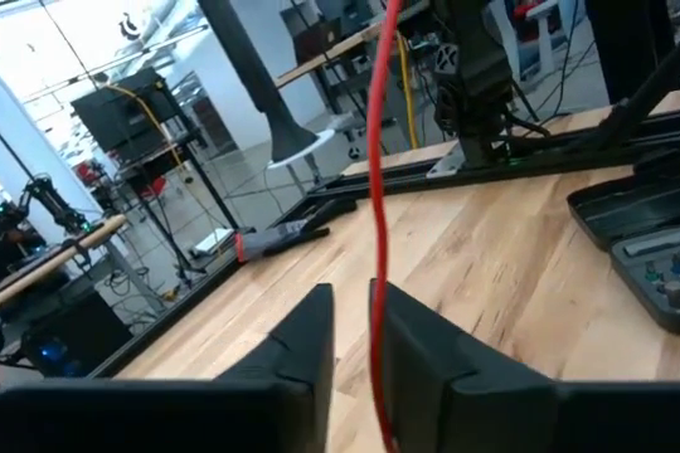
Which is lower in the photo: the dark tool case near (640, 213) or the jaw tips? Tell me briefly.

The jaw tips are lower in the photo.

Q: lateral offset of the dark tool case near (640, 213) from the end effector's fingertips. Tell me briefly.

About 0.270 meters right.

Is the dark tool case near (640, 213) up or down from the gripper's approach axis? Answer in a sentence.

Move the gripper down.

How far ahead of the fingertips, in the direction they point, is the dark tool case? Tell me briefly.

0.232 meters ahead.

